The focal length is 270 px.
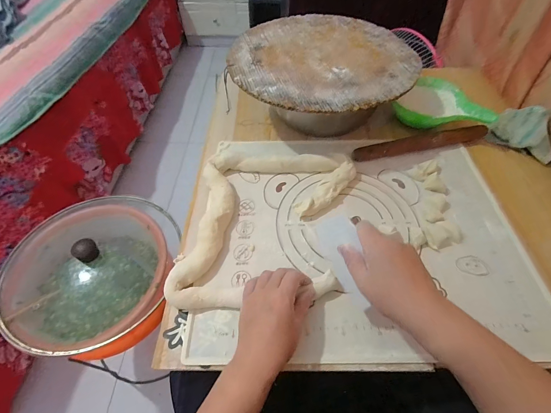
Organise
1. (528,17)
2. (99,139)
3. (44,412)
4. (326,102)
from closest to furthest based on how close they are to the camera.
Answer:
(326,102), (528,17), (44,412), (99,139)

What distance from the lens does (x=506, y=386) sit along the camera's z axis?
21.6 centimetres

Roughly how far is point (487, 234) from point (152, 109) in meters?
1.41

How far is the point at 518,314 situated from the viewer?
0.38 meters

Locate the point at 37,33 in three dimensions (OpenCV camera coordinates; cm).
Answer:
(-83.7, -61.1, 95.6)

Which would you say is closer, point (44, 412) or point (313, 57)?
point (313, 57)

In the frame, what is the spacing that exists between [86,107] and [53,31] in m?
0.31

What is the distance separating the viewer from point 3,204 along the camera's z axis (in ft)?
2.26

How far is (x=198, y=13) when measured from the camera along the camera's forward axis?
1723 mm

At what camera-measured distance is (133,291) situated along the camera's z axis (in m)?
0.56

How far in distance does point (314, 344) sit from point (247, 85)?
41.6 centimetres

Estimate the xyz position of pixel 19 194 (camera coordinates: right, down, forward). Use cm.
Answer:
(-67.7, -3.1, 72.6)

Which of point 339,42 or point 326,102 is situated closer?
point 326,102

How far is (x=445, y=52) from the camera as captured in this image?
0.85m

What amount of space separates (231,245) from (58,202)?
0.74 metres

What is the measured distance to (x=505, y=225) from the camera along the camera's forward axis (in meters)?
0.44

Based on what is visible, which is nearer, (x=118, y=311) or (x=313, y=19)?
(x=118, y=311)

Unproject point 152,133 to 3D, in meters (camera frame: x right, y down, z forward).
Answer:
(-0.639, -0.380, 1.418)

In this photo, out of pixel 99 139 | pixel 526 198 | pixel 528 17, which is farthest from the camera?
pixel 99 139

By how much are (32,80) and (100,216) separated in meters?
0.52

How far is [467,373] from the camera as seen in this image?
0.23m

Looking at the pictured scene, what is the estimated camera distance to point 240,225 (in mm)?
456

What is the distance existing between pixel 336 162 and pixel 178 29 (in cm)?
176.9
